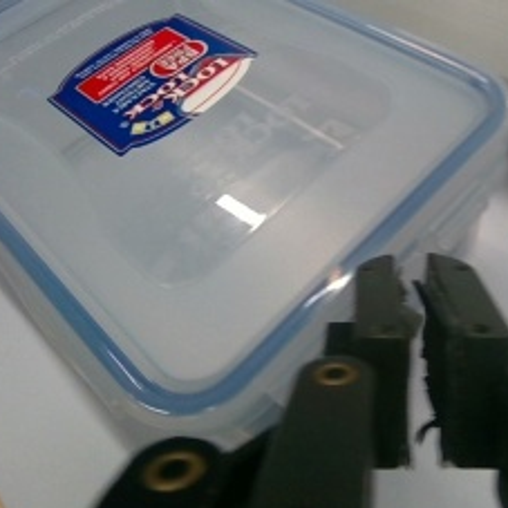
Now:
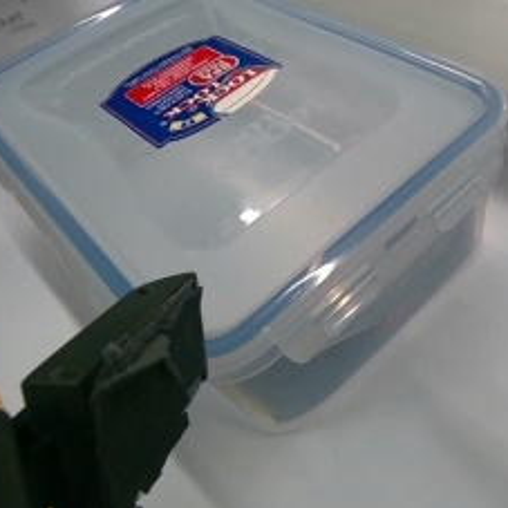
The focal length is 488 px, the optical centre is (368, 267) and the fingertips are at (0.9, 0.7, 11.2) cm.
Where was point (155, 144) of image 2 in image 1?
[116, 151]
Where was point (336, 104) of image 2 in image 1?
[322, 101]
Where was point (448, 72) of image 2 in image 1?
[447, 64]
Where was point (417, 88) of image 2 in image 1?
[411, 82]
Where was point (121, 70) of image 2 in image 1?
[71, 56]
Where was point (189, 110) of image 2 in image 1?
[153, 109]
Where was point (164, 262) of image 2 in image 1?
[135, 295]
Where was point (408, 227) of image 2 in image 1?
[410, 249]
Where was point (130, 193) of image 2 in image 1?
[90, 212]
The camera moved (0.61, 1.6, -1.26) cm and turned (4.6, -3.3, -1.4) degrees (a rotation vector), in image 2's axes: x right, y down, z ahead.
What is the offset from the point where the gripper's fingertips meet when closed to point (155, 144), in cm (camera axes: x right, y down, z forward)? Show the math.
Match in image 1: (116, 151)
Lens distortion: small
Corrected for the turn = (116, 151) rotated by (-4.6, 3.3, 1.4) degrees = (157, 189)
Parallax in y = 189 - 144 = 45 px
Pixels from centre = 189 - 267 = -78 px
Depth = (focal length × move down - pixels from centre × move ahead) / parallax = (488 × 1.6 - (-78) × (-1.26)) / 45 = (780.8 - 98.28) / 45 = 682.52 / 45 = 15.2 cm
Right of the camera = (x - centre x) × depth / focal length = (155 - 368) × 15.2 / 488 = -6.6 cm
Down from the camera = (y - centre y) × depth / focal length = (144 - 267) × 15.2 / 488 = -3.8 cm
Offset = (right, down, depth) - fingertips = (-6.6, -3.8, 15.2) - (0.9, 0.7, 11.2) = (-7.5, -4.5, 4.0) cm
Would the fingertips close on that exact spot? no
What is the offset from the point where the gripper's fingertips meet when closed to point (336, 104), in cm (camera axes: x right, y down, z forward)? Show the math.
Match in image 1: (322, 101)
Lens distortion: small
Corrected for the turn = (322, 101) rotated by (-4.6, 3.3, 1.4) degrees = (354, 143)
Parallax in y = 143 - 104 = 39 px
Pixels from centre = 143 - 267 = -124 px
Depth = (focal length × move down - pixels from centre × move ahead) / parallax = (488 × 1.6 - (-124) × (-1.26)) / 39 = (780.8 - 156.24) / 39 = 624.56 / 39 = 16.0 cm
Right of the camera = (x - centre x) × depth / focal length = (336 - 368) × 16.0 / 488 = -1.0 cm
Down from the camera = (y - centre y) × depth / focal length = (104 - 267) × 16.0 / 488 = -5.3 cm
Offset = (right, down, depth) - fingertips = (-1.0, -5.3, 16.0) - (0.9, 0.7, 11.2) = (-1.9, -6.0, 4.8) cm
Would the fingertips close on that exact spot? no
